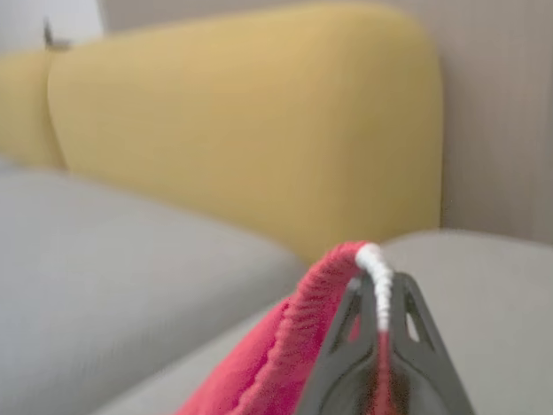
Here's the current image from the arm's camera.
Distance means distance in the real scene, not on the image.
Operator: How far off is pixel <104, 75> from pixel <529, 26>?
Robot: ~914 millimeters.
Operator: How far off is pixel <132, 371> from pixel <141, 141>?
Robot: ~666 millimeters.
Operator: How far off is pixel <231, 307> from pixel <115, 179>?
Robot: ~760 millimeters.
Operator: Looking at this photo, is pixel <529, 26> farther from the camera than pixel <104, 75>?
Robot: No.
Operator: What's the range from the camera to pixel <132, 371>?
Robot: ~486 millimeters.
